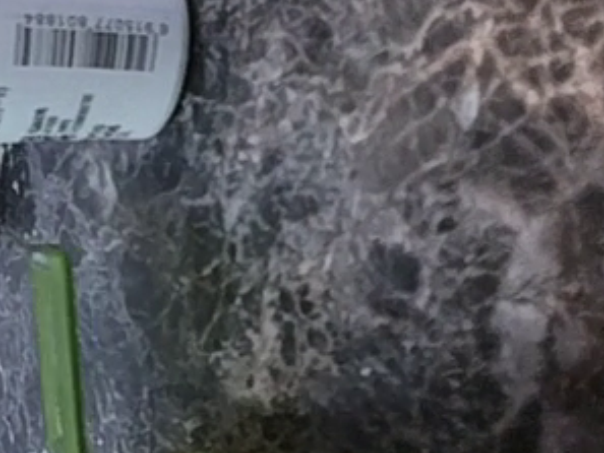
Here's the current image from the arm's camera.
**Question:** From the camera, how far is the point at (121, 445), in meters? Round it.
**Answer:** 0.14 meters

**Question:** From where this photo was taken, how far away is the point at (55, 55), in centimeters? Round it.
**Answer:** 9 centimeters

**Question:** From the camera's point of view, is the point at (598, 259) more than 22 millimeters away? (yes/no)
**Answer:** yes

